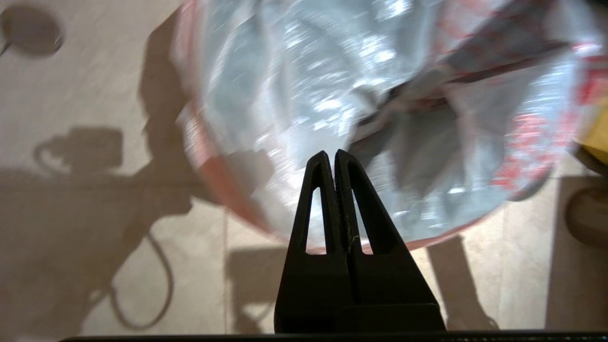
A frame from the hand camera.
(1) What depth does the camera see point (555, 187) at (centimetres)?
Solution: 72.9
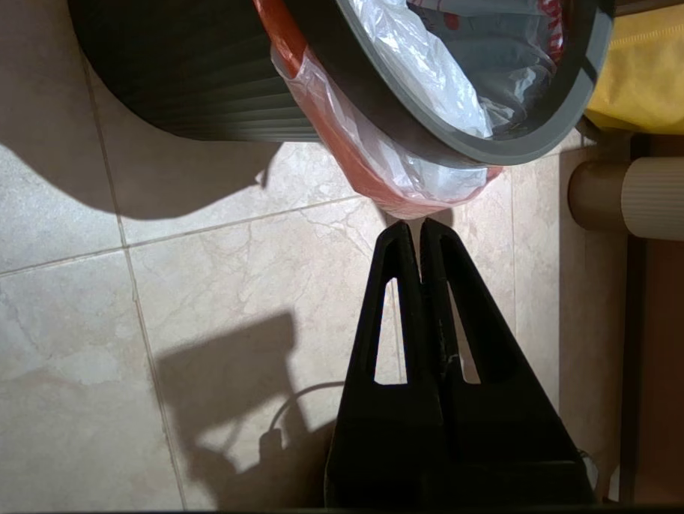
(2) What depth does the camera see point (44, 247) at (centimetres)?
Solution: 36.9
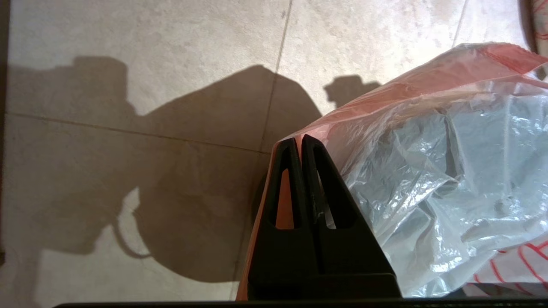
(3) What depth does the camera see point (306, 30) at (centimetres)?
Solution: 39.7
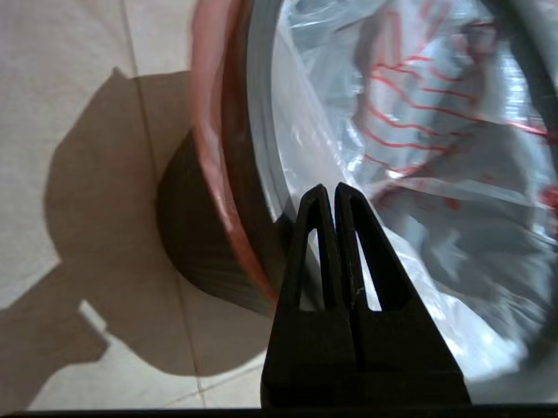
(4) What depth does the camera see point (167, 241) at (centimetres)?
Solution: 37.9
